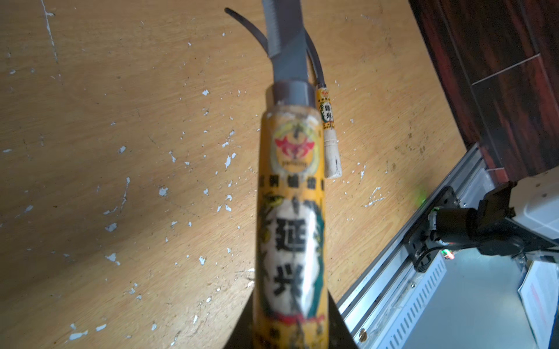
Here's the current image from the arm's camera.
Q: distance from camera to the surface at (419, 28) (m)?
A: 0.512 meters
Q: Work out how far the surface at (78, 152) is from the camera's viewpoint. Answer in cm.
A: 17.8 centimeters
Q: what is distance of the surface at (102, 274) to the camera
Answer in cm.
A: 17.4 centimeters
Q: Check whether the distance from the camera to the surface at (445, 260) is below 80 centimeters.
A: Yes
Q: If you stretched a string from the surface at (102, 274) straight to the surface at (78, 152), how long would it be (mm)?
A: 106 millimeters
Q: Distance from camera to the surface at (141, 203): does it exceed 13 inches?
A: No
